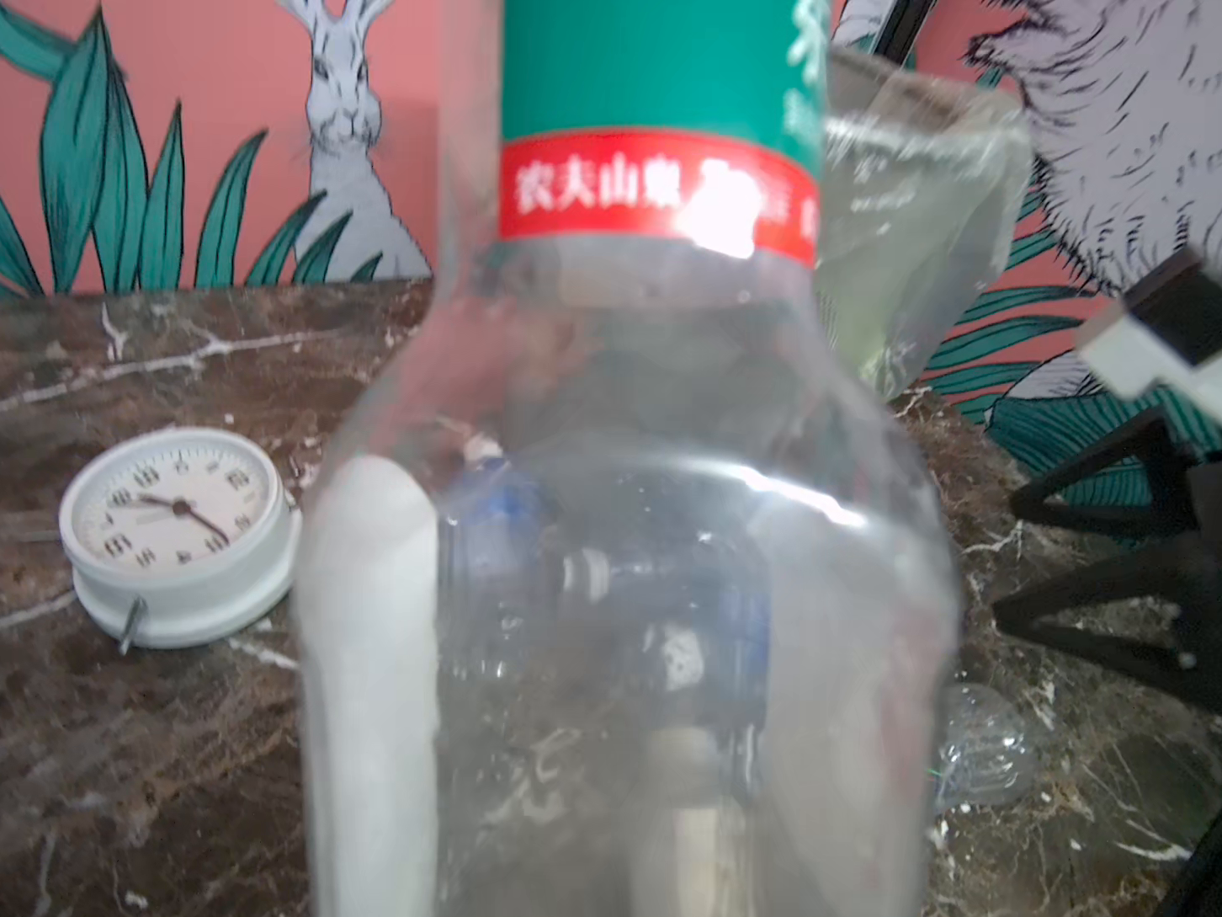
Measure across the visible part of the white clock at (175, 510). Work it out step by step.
Actual span ≈ 12.0 cm
Edges: (152, 433), (213, 639)
Apparent span = √((213 - 152)² + (639 - 433)²) = 215 px
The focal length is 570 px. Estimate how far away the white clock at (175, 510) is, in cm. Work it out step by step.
Depth = focal length × actual span / apparent span = 570 × 12.0 / 215 = 31.8 cm
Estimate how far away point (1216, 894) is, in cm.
34.8
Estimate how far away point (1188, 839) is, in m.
0.379
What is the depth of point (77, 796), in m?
0.261
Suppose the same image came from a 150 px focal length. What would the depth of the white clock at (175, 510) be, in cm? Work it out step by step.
Depth = focal length × actual span / apparent span = 150 × 12.0 / 215 = 8.4 cm
